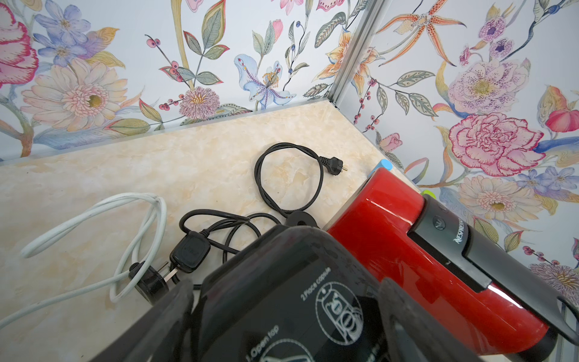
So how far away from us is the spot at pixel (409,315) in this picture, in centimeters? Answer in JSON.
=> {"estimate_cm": 7.3}
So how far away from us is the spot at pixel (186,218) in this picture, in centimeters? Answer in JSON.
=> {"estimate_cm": 32.6}
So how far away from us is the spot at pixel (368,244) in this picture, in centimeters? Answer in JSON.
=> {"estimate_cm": 21.5}
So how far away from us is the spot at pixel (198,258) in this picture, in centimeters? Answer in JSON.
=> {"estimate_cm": 27.2}
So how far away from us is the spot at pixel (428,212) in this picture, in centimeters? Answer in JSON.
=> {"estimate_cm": 19.7}
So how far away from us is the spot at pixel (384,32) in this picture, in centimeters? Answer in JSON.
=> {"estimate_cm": 56.2}
